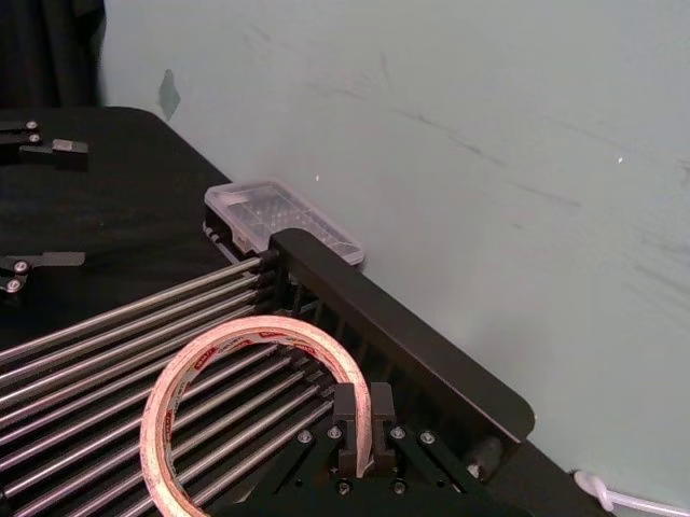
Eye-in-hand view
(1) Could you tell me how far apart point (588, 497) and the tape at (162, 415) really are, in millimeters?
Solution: 303 millimeters
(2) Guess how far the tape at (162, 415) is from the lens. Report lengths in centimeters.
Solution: 17.3 centimeters
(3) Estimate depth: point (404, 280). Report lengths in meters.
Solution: 0.392 meters
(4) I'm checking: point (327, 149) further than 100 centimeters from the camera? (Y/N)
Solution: N
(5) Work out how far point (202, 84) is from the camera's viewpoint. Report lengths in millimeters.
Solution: 554 millimeters
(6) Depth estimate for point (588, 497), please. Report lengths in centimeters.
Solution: 30.5 centimeters
